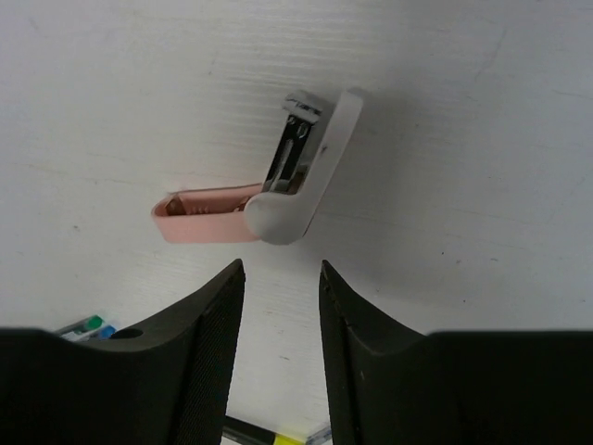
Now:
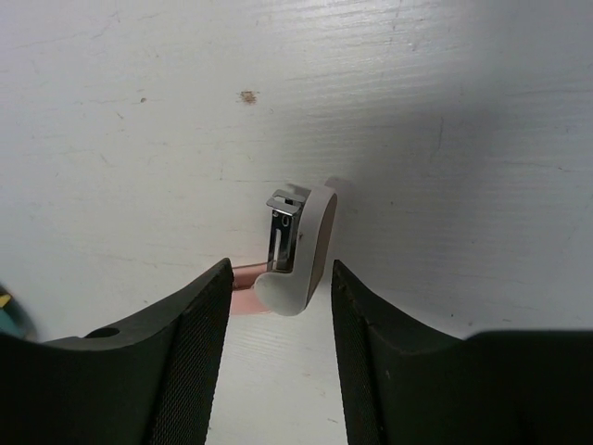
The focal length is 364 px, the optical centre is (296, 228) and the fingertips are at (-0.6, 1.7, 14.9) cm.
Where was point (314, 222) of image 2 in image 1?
[343, 134]
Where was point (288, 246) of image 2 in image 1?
[297, 162]
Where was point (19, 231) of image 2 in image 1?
out of view
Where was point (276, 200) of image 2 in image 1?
[291, 105]
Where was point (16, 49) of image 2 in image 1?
out of view
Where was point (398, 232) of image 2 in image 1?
[414, 160]
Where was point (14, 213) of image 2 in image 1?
out of view
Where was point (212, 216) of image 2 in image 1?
[189, 122]
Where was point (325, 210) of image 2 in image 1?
[355, 122]
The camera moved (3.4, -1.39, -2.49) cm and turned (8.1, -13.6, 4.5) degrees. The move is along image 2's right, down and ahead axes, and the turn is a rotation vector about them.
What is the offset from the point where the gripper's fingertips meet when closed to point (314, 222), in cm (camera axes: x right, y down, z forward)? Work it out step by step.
Same point in image 1: (343, 134)
Lens distortion: small
Corrected for the turn = (343, 134) rotated by (-8.1, 13.6, -4.5) degrees = (427, 177)
Parallax in x = 427 - 314 = 113 px
Pixels from centre = 427 - 296 = 131 px
Depth = (focal length * move right - pixels from centre * move ahead) / parallax = (364 * 3.4 - 131 * (-2.49)) / 113 = (1237.6 - (-326.19)) / 113 = 1563.79 / 113 = 13.8 cm
Right of the camera = (x - centre x) * depth / focal length = (314 - 296) * 13.8 / 364 = 0.7 cm
Down from the camera = (y - centre y) * depth / focal length = (222 - 228) * 13.8 / 364 = -0.2 cm
Offset = (right, down, depth) - fingertips = (0.7, -0.2, 13.8) - (-0.6, 1.7, 14.9) = (1.3, -1.9, -1.1) cm
Between the fingers? no
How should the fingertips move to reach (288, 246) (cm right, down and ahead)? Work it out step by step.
Same point in image 1: (297, 162)
Lens distortion: small
Corrected for the turn = (297, 162) rotated by (-8.1, 13.6, -4.5) degrees = (381, 210)
Parallax in x = 381 - 288 = 93 px
Pixels from centre = 381 - 296 = 85 px
Depth = (focal length * move right - pixels from centre * move ahead) / parallax = (364 * 3.4 - 85 * (-2.49)) / 93 = (1237.6 - (-211.65)) / 93 = 1449.25 / 93 = 15.6 cm
Right of the camera = (x - centre x) * depth / focal length = (288 - 296) * 15.6 / 364 = -0.3 cm
Down from the camera = (y - centre y) * depth / focal length = (246 - 228) * 15.6 / 364 = 0.8 cm
Offset = (right, down, depth) - fingertips = (-0.3, 0.8, 15.6) - (-0.6, 1.7, 14.9) = (0.3, -0.9, 0.7) cm
Between the fingers? maybe
